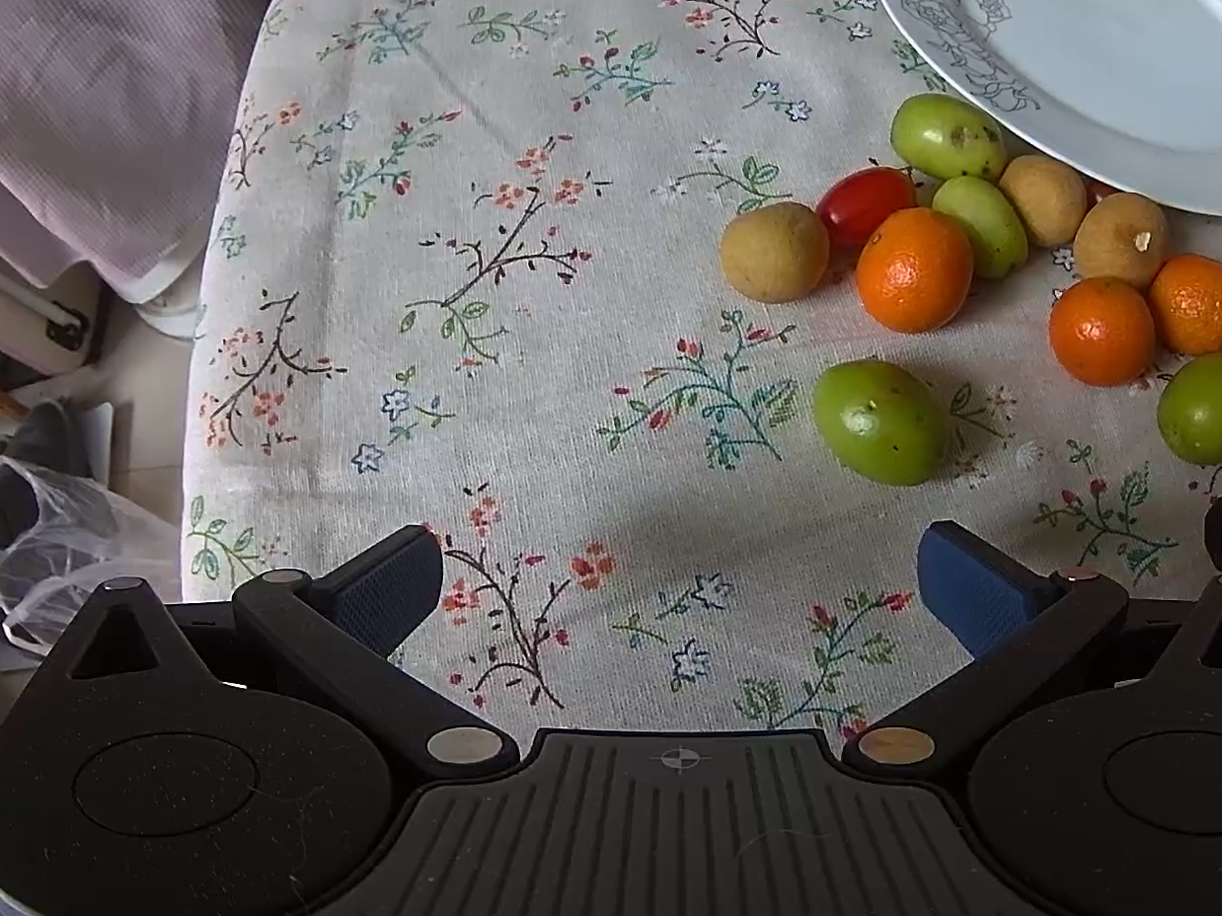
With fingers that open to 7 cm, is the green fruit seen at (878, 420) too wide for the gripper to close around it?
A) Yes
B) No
B)
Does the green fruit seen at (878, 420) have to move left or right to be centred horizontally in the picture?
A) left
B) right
A)
